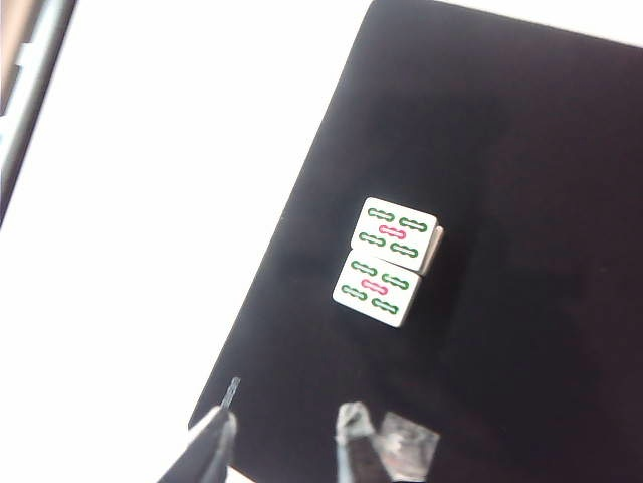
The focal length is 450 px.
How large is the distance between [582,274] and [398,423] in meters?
0.15

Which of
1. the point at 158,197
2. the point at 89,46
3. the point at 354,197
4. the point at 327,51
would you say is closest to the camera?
the point at 354,197

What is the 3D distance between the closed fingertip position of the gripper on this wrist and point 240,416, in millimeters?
254

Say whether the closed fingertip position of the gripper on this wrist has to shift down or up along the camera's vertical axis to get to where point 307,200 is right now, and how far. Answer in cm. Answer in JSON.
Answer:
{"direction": "up", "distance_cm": 6.8}

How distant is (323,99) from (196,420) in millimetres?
255

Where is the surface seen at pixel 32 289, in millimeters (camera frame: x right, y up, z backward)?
(-261, -41, -403)

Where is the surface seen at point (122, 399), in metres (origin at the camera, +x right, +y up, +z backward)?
(-0.164, -0.124, -0.363)

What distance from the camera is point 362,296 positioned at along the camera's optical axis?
10.48 inches

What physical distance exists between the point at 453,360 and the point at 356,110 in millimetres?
183

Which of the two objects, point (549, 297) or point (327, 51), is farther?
point (327, 51)

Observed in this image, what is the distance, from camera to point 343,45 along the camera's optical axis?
33.7cm

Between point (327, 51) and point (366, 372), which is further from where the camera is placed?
point (327, 51)

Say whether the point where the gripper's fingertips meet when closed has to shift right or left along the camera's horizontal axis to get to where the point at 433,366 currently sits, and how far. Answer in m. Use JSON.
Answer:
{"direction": "right", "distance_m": 0.075}

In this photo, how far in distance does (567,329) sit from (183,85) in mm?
335

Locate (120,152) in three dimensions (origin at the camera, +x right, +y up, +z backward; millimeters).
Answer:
(-179, 77, -390)

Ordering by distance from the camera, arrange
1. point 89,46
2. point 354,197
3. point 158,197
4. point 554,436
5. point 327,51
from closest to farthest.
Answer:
point 554,436, point 354,197, point 327,51, point 158,197, point 89,46

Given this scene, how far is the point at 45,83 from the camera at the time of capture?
427 millimetres

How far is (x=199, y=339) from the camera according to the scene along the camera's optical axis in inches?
13.72

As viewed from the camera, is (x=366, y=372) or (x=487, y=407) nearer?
(x=487, y=407)

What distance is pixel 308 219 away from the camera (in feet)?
1.08

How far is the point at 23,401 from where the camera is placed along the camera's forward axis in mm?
391

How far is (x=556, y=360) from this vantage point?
10.71 inches

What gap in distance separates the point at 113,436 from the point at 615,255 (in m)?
0.38

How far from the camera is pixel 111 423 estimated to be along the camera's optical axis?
36.3 centimetres

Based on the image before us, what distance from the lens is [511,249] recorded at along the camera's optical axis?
285mm

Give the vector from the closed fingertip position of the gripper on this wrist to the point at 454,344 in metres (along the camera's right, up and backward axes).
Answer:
(0.088, -0.027, -0.195)

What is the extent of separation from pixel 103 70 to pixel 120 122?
5.3cm
